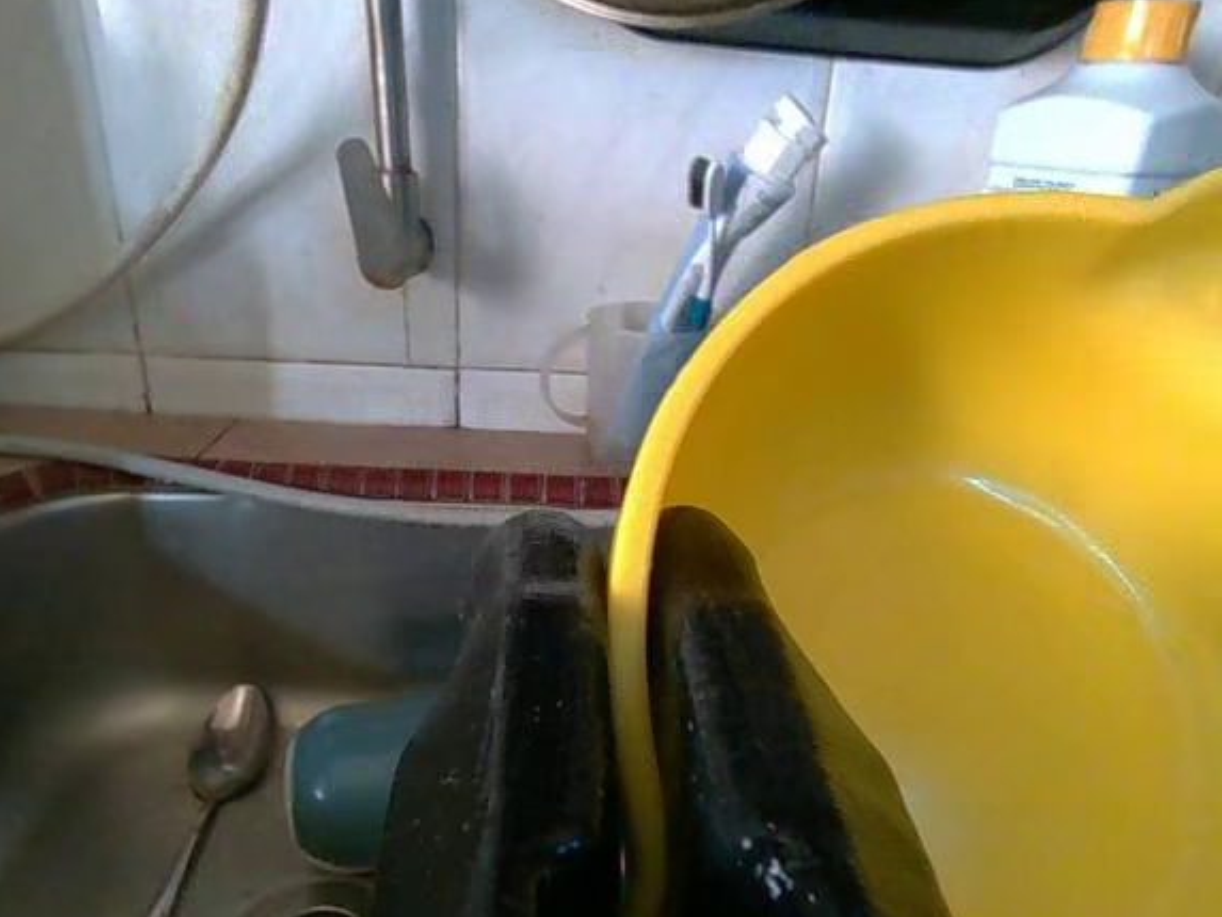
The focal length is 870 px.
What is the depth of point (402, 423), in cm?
51.8
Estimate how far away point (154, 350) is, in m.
0.507
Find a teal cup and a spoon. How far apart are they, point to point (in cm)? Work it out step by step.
Teal cup: at (359, 775), depth: about 38.6 cm
Spoon: at (231, 738), depth: about 47.2 cm
Offset across the image: about 8.9 cm
Depth offset = 47.2 - 38.6 = 8.6 cm
Straight-line distance = sqrt(offset across the image^2 + depth offset^2) = sqrt(8.9^2 + 8.6^2) = 12.4 cm
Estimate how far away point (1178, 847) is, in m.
0.127
